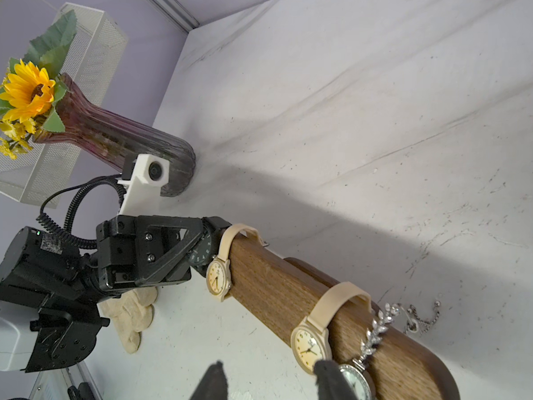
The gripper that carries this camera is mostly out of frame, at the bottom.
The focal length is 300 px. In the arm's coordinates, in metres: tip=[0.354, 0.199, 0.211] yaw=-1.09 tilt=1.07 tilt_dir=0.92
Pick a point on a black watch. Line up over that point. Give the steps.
Black watch: pixel (202, 249)
Going straight down, the gripper lands at: (385, 374)
Gap right in the image ≈ -0.162 m
Gap up in the image ≈ 0.099 m
Image right, in the arm's axes = (cos(yaw), sin(yaw)) = (cos(-1.09), sin(-1.09)) = (0.462, -0.887)
Image up, in the arm's axes = (-sin(yaw), cos(yaw)) = (0.887, 0.462)
Move = gap right × image right + gap up × image up = -0.162 × (0.462, -0.887) + 0.099 × (0.887, 0.462) = (0.013, 0.189) m
New position = tip + move = (0.354, 0.199) + (0.013, 0.189) = (0.367, 0.388) m
Length of the move = √(0.013² + 0.189²) = 0.189 m
Lined up already (within 0.02 m)? 0.189 ≥ 0.02, so no
